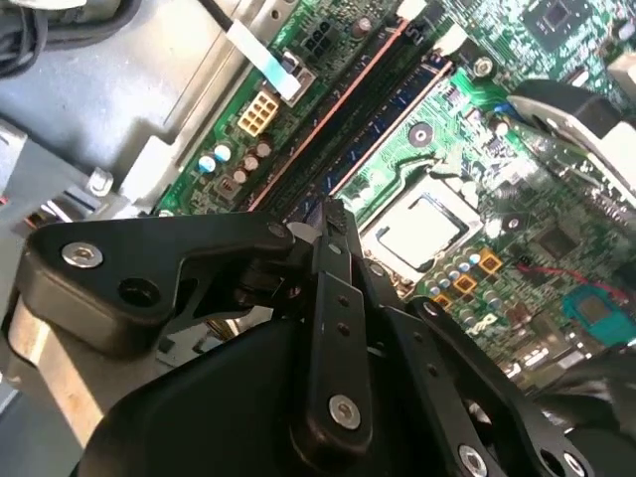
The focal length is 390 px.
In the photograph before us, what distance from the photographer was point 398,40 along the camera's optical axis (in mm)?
161

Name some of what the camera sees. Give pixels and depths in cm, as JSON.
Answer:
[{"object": "cpu socket", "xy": [422, 224], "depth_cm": 21.1}]

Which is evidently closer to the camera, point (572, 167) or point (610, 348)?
point (572, 167)

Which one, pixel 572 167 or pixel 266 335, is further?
pixel 572 167

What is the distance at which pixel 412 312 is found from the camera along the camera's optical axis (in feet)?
0.367

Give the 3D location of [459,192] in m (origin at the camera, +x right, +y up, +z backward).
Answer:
(0.074, 0.024, -0.204)

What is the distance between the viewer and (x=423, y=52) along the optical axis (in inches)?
6.63

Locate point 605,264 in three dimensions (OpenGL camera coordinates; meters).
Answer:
(0.170, -0.016, -0.230)

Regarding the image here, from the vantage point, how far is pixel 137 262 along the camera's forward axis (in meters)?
0.074

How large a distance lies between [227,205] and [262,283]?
110 millimetres

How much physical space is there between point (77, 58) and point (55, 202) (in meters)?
0.071

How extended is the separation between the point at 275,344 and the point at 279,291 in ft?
0.105

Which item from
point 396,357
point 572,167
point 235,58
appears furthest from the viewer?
point 235,58

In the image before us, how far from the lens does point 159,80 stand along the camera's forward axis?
195 mm

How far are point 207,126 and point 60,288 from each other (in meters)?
0.151

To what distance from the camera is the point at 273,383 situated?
0.070 metres

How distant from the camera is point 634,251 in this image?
0.739 ft

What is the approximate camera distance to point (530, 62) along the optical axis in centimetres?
17.5
